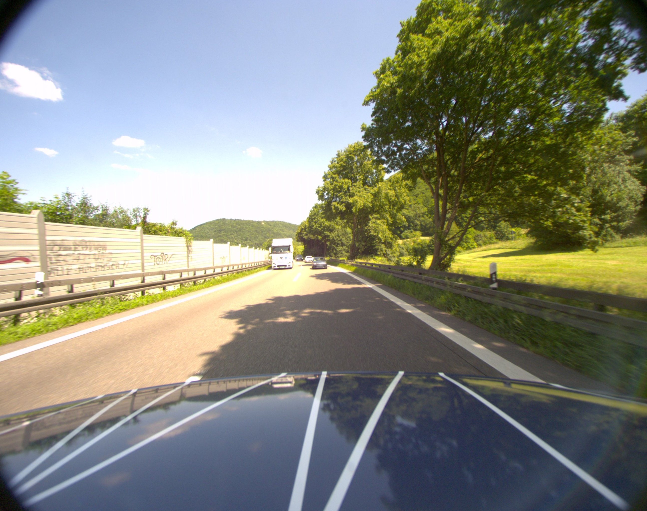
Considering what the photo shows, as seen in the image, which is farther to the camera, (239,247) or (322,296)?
(239,247)

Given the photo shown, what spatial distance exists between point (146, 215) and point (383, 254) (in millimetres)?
28361

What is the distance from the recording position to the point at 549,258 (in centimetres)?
2262

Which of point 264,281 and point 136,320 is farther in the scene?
point 264,281

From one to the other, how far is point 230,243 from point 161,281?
41.9 ft

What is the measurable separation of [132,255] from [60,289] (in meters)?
4.64

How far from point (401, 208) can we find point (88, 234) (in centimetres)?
3090

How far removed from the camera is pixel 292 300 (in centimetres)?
853

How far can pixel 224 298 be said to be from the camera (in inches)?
390

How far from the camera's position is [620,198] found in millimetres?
23387

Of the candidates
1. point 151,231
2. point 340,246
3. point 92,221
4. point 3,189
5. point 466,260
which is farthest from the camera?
point 340,246

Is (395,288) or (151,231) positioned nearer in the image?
(395,288)

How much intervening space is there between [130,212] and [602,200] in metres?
42.1

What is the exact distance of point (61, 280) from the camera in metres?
7.68

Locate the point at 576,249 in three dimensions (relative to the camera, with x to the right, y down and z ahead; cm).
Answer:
(2784, -89, 2515)

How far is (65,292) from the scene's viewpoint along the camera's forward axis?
7811mm

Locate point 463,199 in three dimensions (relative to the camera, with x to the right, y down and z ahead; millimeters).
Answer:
(8133, -3446, 13301)

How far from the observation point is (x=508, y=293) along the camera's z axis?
4734 millimetres

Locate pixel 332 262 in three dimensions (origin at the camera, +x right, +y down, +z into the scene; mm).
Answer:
(1202, 760, 36754)

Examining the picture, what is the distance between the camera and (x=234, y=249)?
24636mm

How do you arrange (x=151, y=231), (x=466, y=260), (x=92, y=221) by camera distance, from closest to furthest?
1. (x=92, y=221)
2. (x=151, y=231)
3. (x=466, y=260)

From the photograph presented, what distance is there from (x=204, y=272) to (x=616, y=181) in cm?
4389

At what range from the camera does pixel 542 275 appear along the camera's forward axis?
14781 mm
